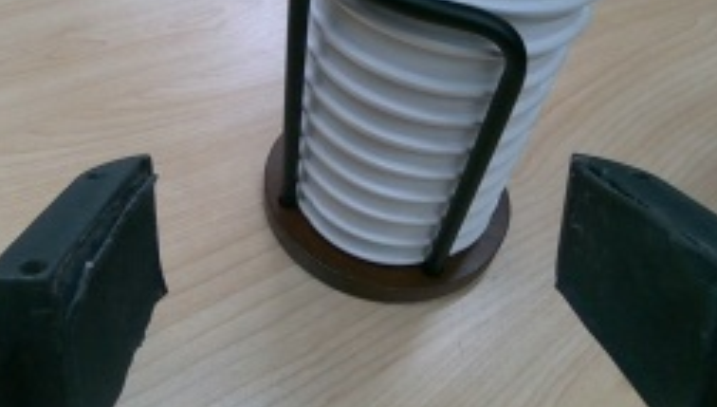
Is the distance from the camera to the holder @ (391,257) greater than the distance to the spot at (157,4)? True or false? False.
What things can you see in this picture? A ribbed white stack in a black-framed holder with a round brown base, a light wood-grain surface, and two dark gripper fingers.
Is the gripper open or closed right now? It is open.
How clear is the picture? It is somewhat soft and low in resolution, but the main shapes are easy to make out.
